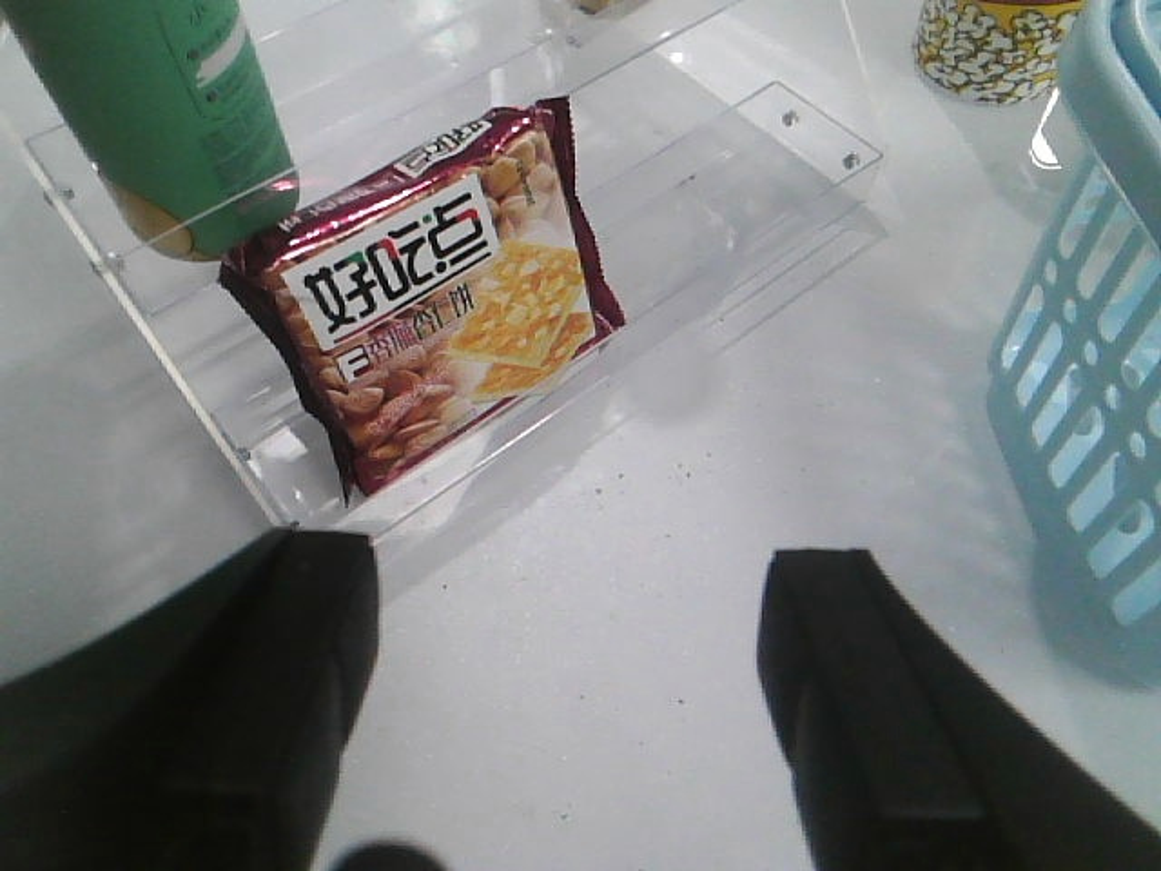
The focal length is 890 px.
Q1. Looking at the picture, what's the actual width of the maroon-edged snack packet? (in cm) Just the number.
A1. 13.3

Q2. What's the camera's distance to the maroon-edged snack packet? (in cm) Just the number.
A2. 33.9

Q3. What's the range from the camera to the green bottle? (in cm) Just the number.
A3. 27.4

